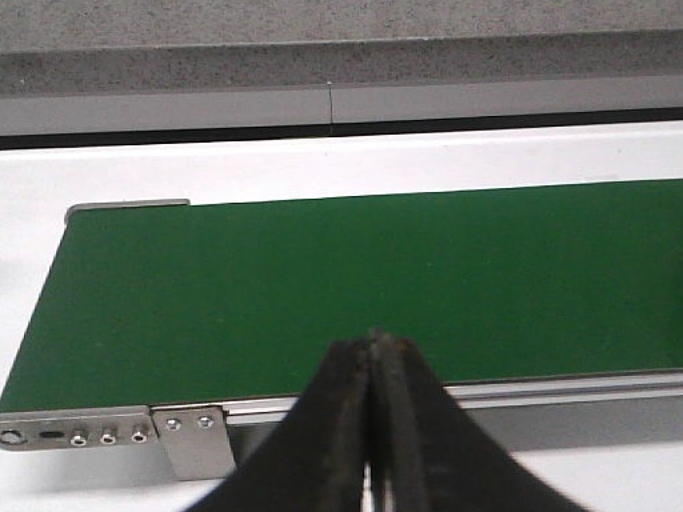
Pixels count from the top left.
1. Would pixel (x=32, y=427) be farther from the viewpoint than pixel (x=280, y=268)?
A: No B: Yes
A
2. Looking at this photo, would you say pixel (x=412, y=334) is nearer to the camera than pixel (x=466, y=431)?
A: No B: Yes
A
3. Depth to pixel (x=324, y=6), please.
A: 569mm B: 332mm
A
4. What distance is pixel (x=408, y=446) from the camera at?
A: 17mm B: 81mm C: 8mm D: 37mm
B
5. What's the distance between pixel (x=324, y=6) and pixel (x=466, y=431)?
A: 319mm B: 543mm
B
6. depth from camera for pixel (x=248, y=52)
A: 1106mm B: 529mm
B
7. Please compute the straight-line distance between pixel (x=32, y=427) and pixel (x=408, y=446).
A: 143mm B: 604mm C: 293mm D: 69mm
C
8. Between pixel (x=280, y=268) and pixel (x=412, y=334), how far is it?
A: 90mm B: 25mm C: 47mm
A
